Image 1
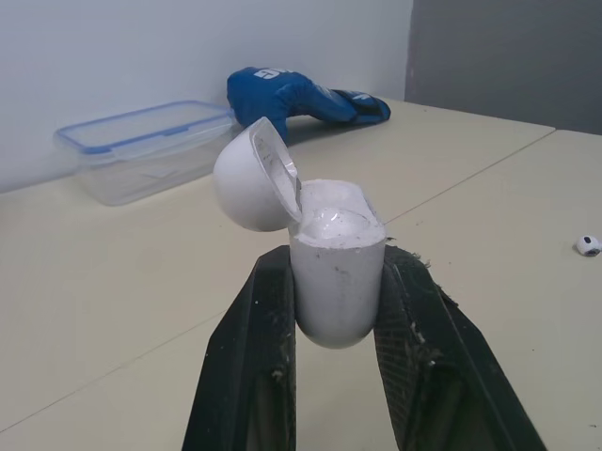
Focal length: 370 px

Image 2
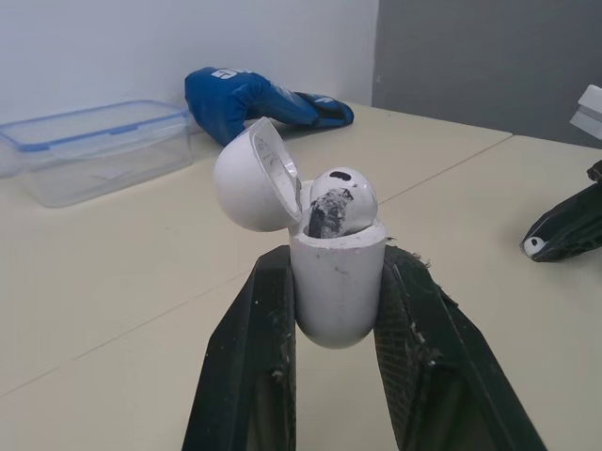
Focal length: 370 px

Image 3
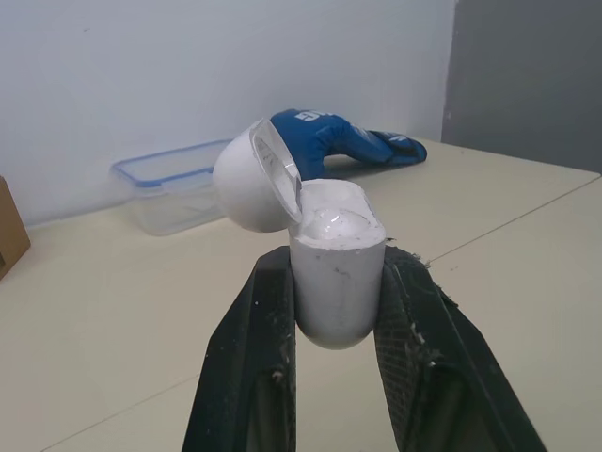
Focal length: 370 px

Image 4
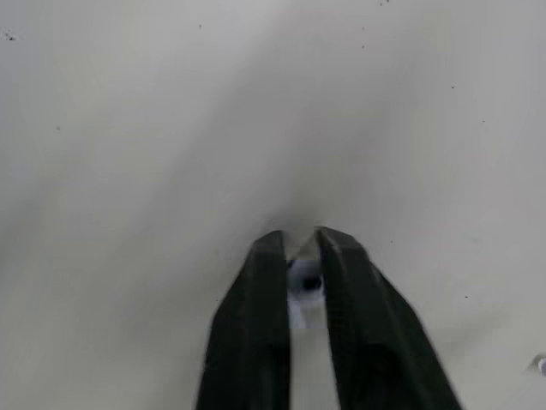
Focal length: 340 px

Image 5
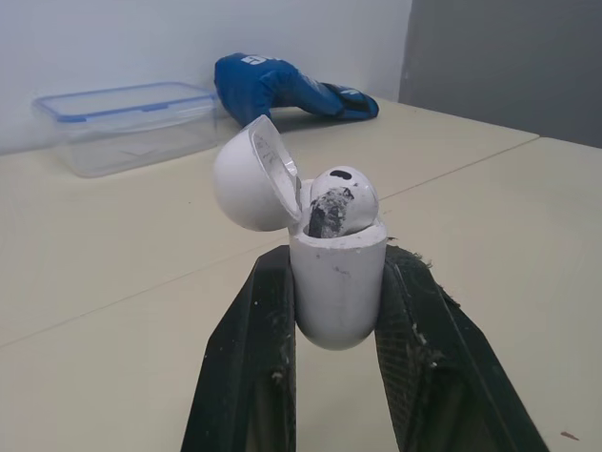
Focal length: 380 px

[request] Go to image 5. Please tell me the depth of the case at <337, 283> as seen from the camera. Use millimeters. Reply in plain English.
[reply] Approximately 72 millimeters.
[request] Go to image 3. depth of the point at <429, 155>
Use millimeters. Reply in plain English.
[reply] The point at <429, 155> sits about 724 millimeters away.
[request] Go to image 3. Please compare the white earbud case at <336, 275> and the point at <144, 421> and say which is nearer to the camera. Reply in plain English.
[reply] Looks like the white earbud case at <336, 275>.
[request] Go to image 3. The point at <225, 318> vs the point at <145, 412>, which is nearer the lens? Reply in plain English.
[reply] The point at <225, 318>, by the look of it.
